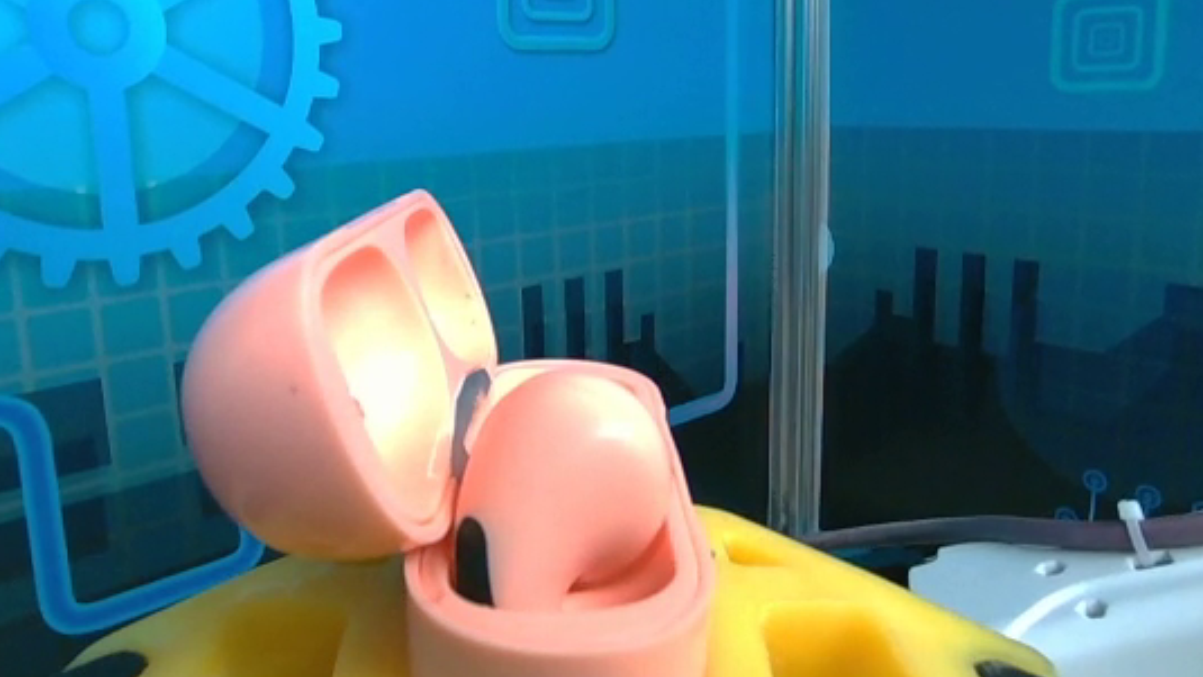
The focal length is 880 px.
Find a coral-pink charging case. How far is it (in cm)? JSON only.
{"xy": [327, 372], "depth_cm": 5.7}
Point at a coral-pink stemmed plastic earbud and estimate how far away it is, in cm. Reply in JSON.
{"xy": [567, 484], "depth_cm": 6.8}
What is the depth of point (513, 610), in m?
0.064
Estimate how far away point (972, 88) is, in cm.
72.4
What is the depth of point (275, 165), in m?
0.554
